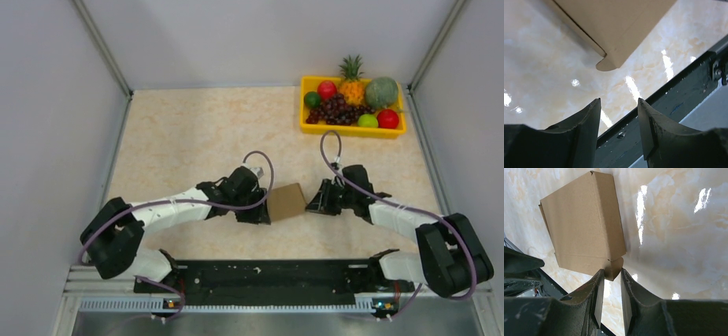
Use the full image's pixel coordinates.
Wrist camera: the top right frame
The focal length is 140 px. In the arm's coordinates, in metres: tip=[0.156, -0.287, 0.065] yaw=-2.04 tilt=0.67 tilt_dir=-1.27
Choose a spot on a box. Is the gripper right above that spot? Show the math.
Box: pixel (609, 24)
Going straight down, the gripper lands at: (599, 84)
Offset right in the picture ≈ 0.001 m
Offset up in the picture ≈ 0.078 m
Picture right, in the arm's axes = (cos(yaw), sin(yaw)) = (cos(-2.04), sin(-2.04)) = (-0.452, -0.892)
Picture up, in the arm's axes = (-sin(yaw), cos(yaw)) = (0.892, -0.452)
Move = offset right · picture right + offset up · picture up = 0.001 · (-0.452, -0.892) + 0.078 · (0.892, -0.452) = (0.069, -0.036) m
New position = tip + move = (0.156, -0.287) + (0.069, -0.036) = (0.225, -0.323) m
Length of the move = √(0.069² + (-0.036)²) = 0.078 m
Lined up (within 0.02 m)? 0.078 ≥ 0.02, so no
